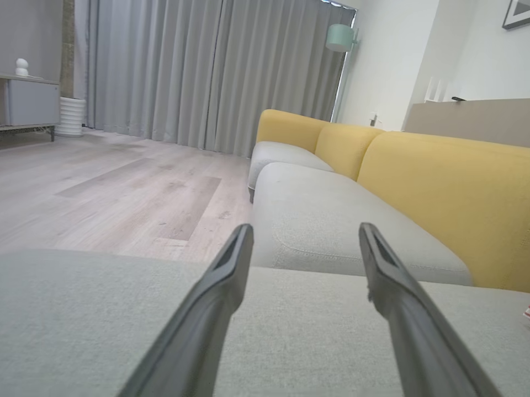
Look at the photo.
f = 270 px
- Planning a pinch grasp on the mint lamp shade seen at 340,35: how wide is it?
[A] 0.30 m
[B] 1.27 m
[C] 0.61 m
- [A]
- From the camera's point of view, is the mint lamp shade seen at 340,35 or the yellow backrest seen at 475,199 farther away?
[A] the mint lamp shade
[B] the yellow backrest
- [A]
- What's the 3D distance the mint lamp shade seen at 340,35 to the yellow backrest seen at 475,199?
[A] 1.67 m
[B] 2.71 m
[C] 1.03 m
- [B]
